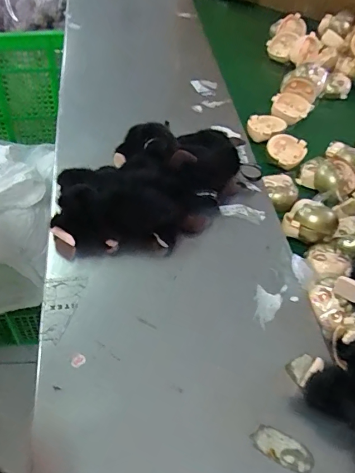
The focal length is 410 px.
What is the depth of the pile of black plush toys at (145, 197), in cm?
43.0
